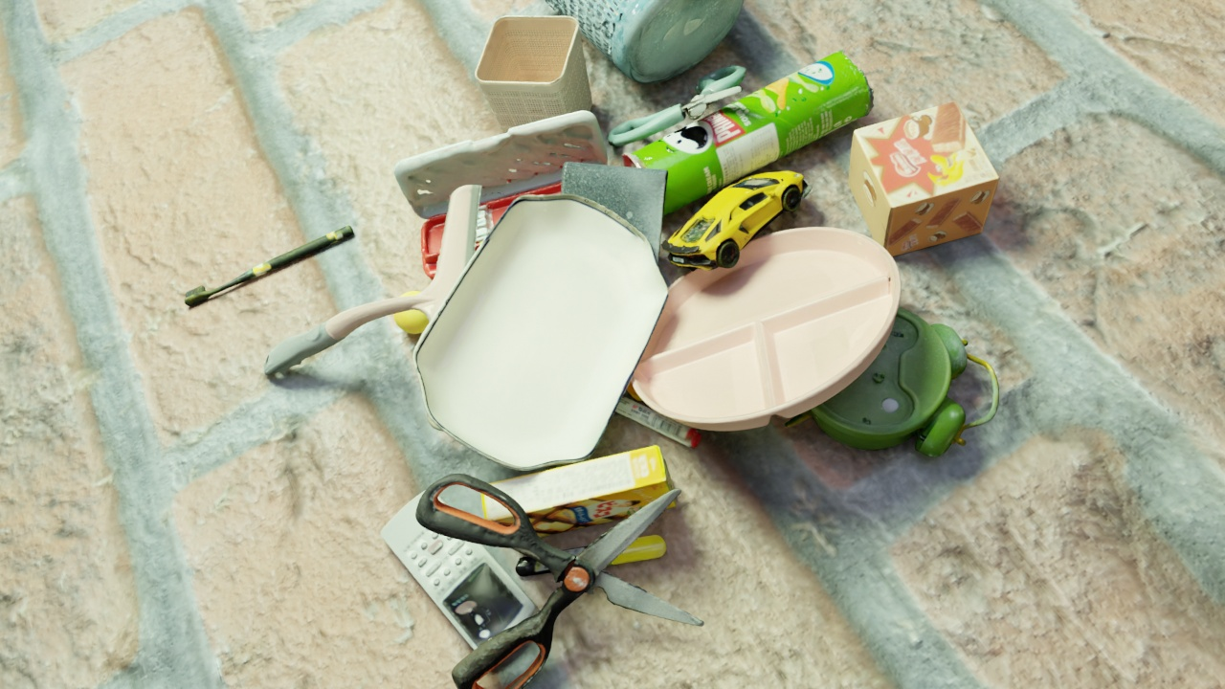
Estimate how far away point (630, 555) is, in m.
0.694
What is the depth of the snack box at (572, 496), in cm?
68.5
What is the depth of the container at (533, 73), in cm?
88.9
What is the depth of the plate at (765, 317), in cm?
71.6
